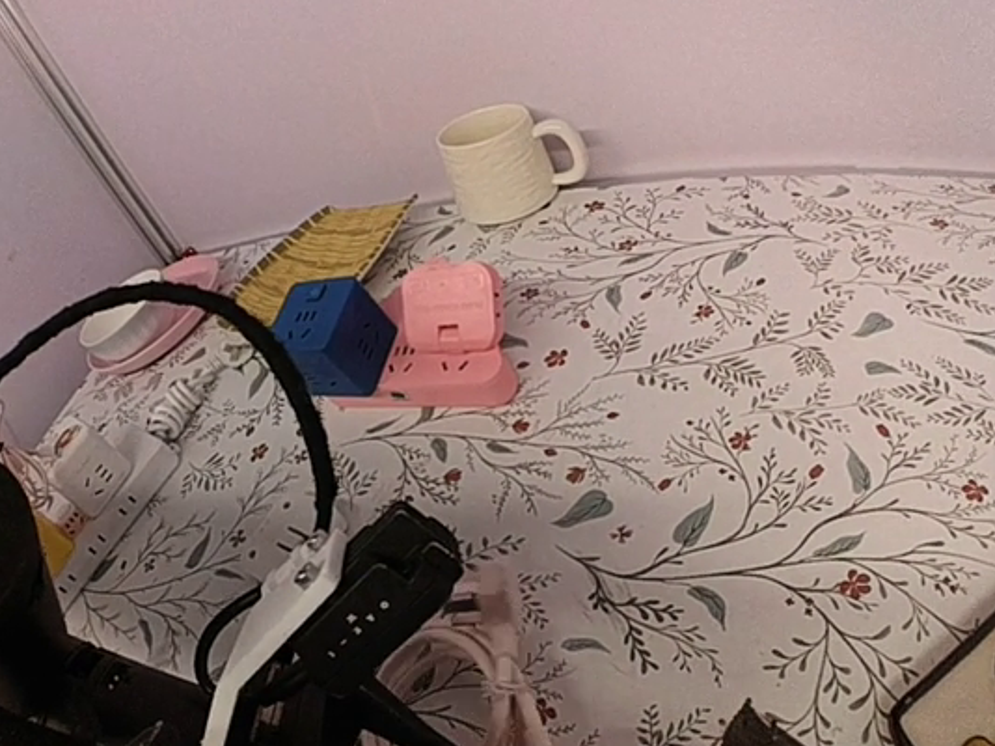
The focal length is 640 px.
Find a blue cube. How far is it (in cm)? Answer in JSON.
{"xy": [338, 332], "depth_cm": 39.0}
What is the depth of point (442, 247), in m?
0.574
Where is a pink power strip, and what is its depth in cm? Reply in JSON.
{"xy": [477, 377], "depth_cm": 39.6}
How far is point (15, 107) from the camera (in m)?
0.624
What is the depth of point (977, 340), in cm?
29.8
